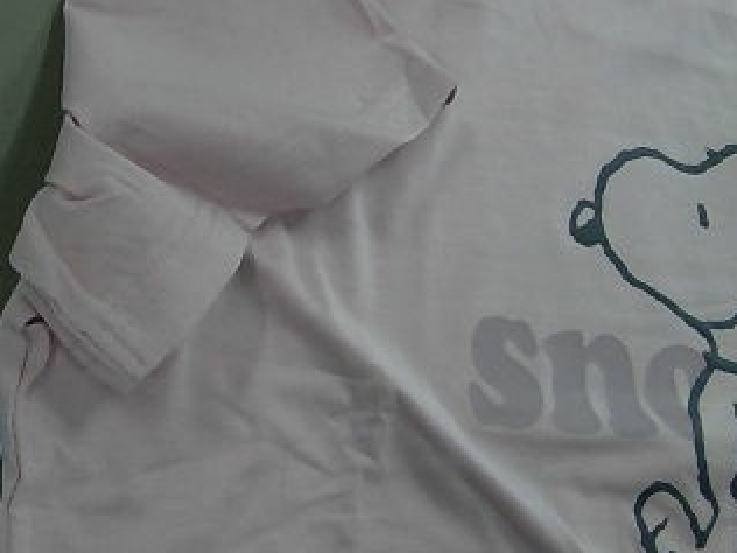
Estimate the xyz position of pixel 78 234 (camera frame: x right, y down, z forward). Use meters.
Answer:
(-0.075, -0.011, 0.276)

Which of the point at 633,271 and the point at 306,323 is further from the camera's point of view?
the point at 633,271

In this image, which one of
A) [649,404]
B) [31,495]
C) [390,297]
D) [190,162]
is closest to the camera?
[31,495]

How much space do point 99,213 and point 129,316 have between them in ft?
0.09

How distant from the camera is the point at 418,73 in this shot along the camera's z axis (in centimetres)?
35.9

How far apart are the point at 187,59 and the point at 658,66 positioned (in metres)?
0.19

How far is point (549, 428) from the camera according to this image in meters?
0.35

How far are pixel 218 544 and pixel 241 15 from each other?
158 millimetres

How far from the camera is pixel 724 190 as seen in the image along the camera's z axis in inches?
16.43

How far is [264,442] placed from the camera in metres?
0.31

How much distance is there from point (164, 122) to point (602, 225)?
16.0cm

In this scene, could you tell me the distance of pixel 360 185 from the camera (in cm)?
34.3

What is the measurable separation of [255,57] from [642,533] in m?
0.19

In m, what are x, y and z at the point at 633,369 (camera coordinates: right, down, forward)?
(0.086, 0.030, 0.378)

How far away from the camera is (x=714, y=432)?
383 millimetres

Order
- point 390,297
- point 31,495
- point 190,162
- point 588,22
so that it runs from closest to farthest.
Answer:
1. point 31,495
2. point 190,162
3. point 390,297
4. point 588,22

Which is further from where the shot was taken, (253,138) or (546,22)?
(546,22)

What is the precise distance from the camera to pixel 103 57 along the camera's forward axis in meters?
0.31

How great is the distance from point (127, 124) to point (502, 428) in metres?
0.15

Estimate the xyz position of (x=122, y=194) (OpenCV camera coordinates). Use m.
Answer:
(-0.065, -0.021, 0.282)

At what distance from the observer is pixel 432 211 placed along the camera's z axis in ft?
1.16

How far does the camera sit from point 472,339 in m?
0.35
